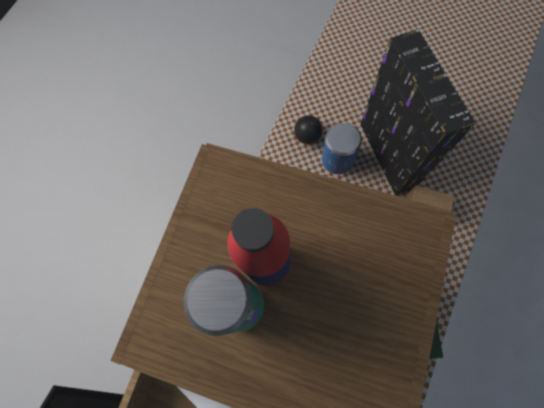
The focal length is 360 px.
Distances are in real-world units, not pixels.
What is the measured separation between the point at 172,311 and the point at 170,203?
124.0 centimetres

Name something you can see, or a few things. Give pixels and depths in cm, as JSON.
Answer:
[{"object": "bottle", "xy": [257, 238], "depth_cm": 25.5}, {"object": "ball", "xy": [308, 129], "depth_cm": 80.4}, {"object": "box", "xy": [412, 112], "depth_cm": 61.4}, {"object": "can", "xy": [341, 148], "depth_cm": 73.4}]

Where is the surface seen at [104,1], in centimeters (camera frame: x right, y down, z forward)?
(-90.6, -110.0, 197.0)

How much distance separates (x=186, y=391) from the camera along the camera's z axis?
1.313ft

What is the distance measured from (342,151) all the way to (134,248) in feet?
3.689

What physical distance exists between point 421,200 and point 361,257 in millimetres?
394

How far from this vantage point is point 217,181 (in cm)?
45.0

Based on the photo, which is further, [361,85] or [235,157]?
[361,85]

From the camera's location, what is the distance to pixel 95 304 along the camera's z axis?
4.849 ft

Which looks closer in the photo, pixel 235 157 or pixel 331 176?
pixel 235 157

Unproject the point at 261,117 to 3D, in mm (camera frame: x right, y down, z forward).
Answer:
(-50, -404, 1699)

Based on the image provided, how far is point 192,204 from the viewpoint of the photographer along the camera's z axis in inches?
17.44

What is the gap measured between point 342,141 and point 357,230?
357 millimetres

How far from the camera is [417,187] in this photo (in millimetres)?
751

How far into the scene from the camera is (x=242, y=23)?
1873mm

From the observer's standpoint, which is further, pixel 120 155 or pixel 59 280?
pixel 120 155

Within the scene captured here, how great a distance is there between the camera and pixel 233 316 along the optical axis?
27.2cm

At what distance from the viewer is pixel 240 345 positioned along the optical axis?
1.283 ft
